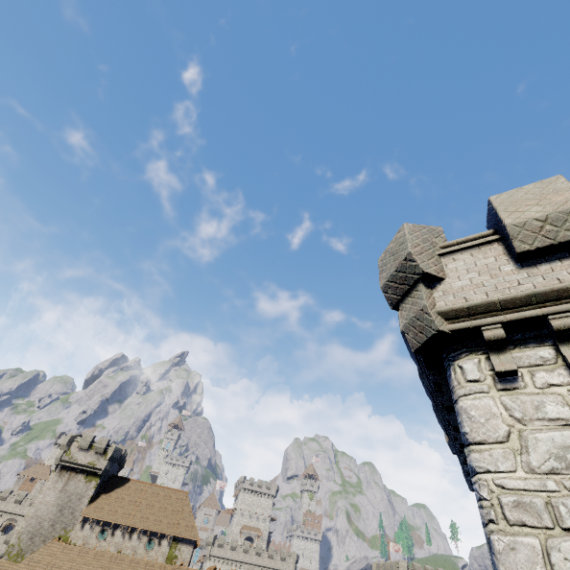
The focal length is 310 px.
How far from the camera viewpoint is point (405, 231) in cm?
751

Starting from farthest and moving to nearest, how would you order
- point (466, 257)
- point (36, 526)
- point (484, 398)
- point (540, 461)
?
point (36, 526), point (466, 257), point (484, 398), point (540, 461)

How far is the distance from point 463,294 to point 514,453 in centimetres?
288

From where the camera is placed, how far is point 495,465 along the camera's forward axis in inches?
173

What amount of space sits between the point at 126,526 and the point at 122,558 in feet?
11.6

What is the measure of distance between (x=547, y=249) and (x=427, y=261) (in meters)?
2.09

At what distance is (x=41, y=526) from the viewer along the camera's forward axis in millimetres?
37716

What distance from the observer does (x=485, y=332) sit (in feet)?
18.1

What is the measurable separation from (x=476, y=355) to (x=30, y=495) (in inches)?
4100

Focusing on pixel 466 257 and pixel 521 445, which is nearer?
pixel 521 445

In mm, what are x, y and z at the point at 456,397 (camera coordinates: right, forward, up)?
(3135, 5499, -2070)

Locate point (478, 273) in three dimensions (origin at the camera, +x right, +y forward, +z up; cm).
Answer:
(402, 631, 24)

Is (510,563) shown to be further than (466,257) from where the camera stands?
No

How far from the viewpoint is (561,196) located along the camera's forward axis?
6.00m

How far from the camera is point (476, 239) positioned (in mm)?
7069

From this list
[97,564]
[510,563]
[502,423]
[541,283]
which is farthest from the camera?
[97,564]

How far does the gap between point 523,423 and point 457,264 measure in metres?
3.36

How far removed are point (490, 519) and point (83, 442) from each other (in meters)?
54.1

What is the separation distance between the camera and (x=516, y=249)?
5913 mm

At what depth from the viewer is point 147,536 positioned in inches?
1544

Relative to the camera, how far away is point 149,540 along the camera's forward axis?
130 feet

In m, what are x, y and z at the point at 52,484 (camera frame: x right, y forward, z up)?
(-30.79, 40.61, -26.46)

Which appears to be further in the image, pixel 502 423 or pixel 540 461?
pixel 502 423
